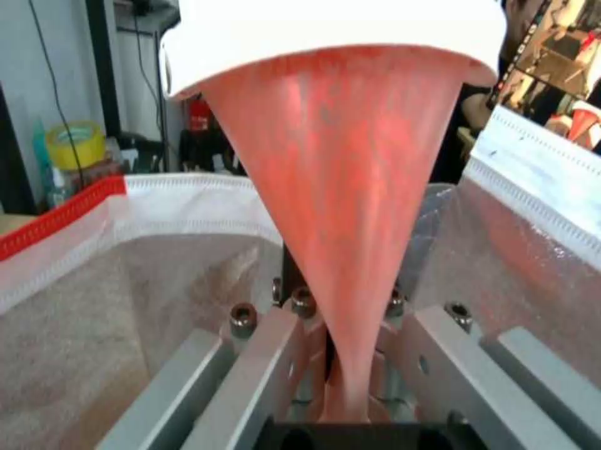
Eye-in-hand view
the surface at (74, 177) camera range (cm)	76.2
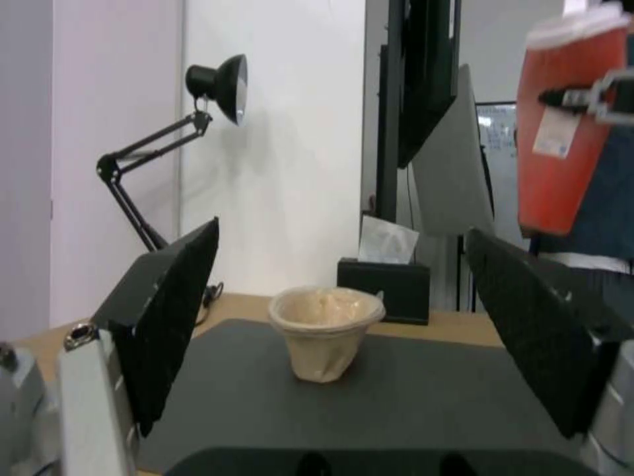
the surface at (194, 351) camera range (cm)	48.3
